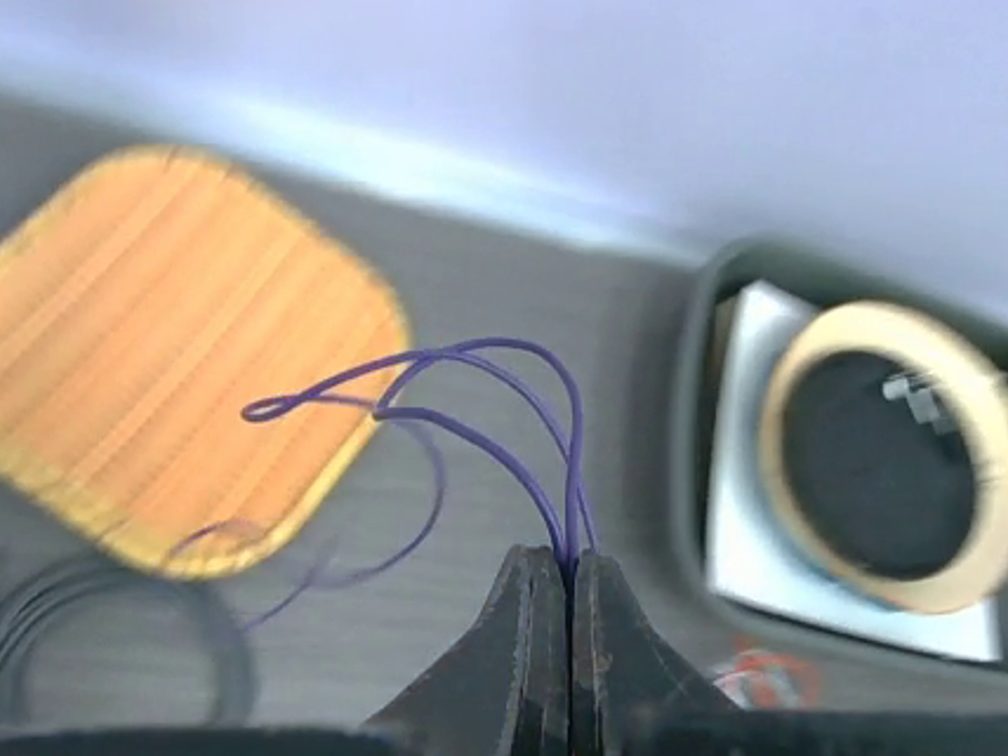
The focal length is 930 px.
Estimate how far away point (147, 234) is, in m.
0.483
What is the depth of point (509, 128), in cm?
54.8
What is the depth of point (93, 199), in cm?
47.0
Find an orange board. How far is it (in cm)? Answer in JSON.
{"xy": [163, 297], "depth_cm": 48.3}
